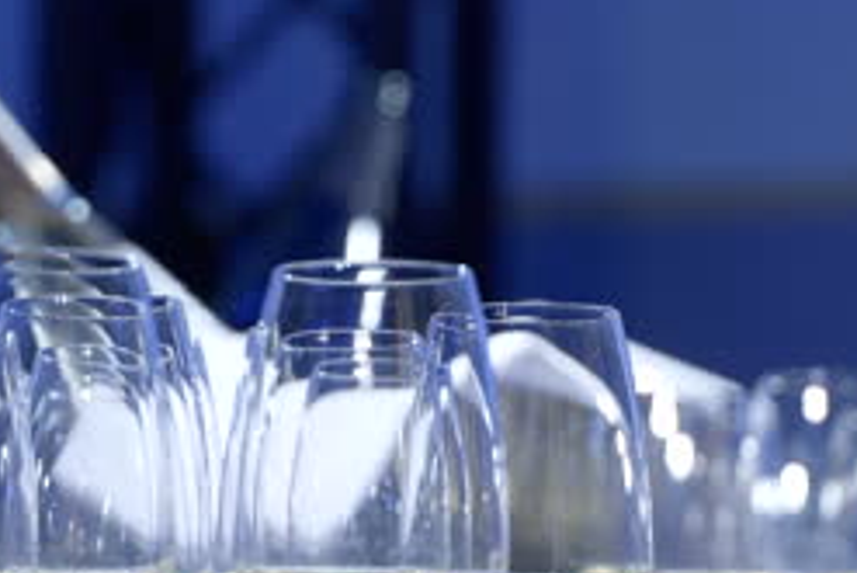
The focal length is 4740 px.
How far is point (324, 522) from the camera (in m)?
1.369
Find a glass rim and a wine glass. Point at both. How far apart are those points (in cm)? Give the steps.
Glass rim: pixel (352, 272), depth ≈ 144.6 cm
Wine glass: pixel (26, 279), depth ≈ 145.1 cm
Gap in the image plane ≈ 10.0 cm
Depth gap = 145.1 - 144.6 = 0.5 cm
Straight-line distance = √(gap in the image plane² + depth gap²) = √(10.0² + 0.5²) = 10.0 cm
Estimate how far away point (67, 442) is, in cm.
137.6
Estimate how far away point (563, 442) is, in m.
1.527
